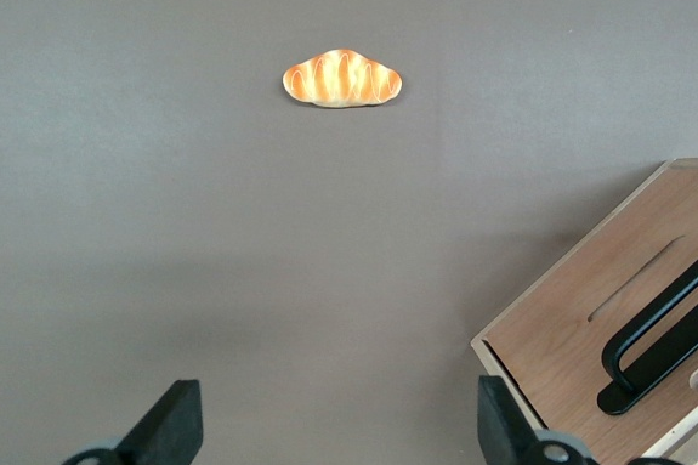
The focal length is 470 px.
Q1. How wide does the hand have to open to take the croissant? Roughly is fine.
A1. 6 cm.

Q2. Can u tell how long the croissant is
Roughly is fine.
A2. 13 cm.

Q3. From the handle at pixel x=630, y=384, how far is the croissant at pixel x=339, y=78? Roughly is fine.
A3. 40 cm.

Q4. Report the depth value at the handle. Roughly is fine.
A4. 32 cm.

